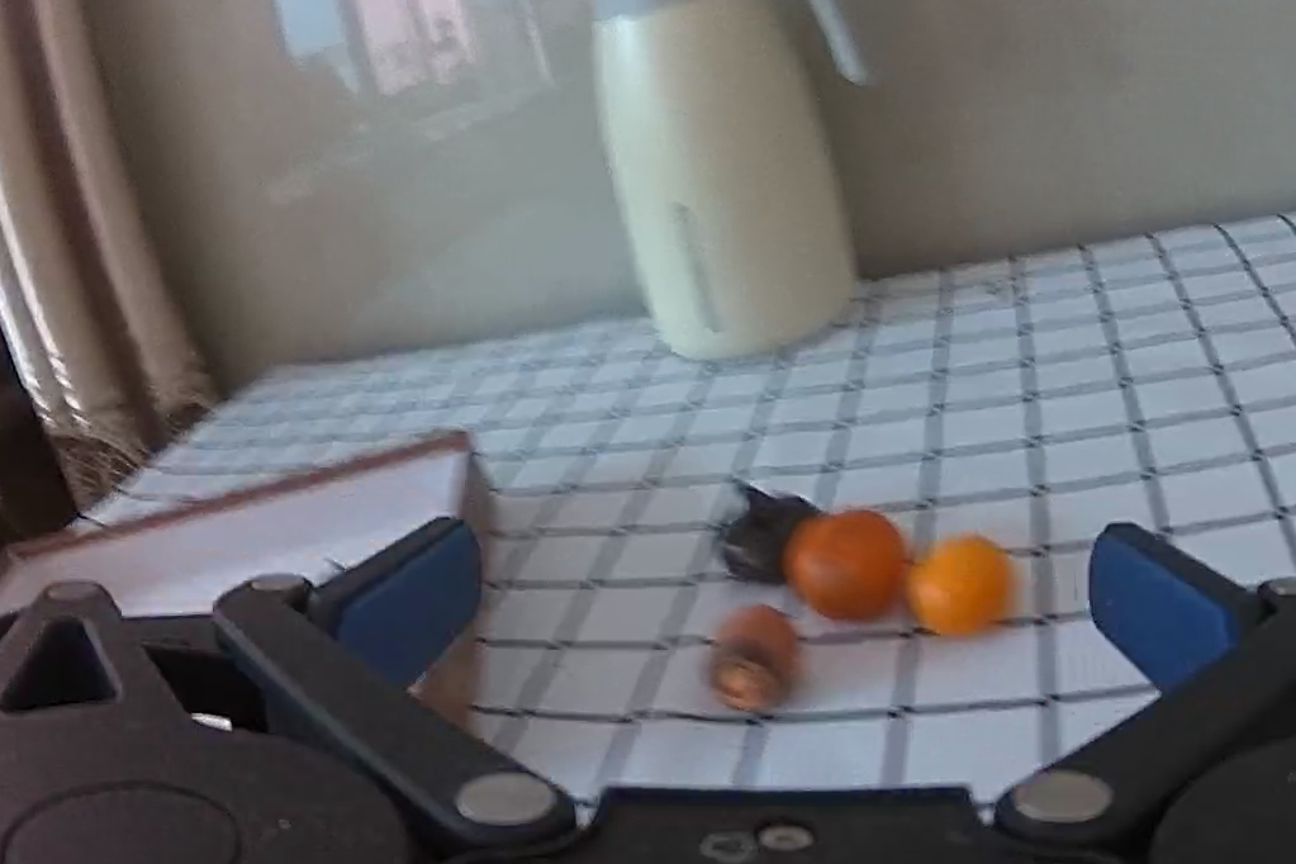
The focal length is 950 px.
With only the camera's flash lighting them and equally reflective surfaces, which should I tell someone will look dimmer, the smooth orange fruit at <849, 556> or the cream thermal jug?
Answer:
the cream thermal jug
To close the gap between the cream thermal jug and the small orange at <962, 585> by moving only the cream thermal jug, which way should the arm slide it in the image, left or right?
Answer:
right
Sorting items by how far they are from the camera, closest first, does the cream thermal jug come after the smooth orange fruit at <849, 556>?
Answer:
yes
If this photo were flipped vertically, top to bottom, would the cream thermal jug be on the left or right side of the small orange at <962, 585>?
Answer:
left
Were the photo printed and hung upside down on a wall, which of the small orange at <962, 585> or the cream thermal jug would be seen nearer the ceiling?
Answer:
the small orange
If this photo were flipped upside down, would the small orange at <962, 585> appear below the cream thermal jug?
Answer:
no
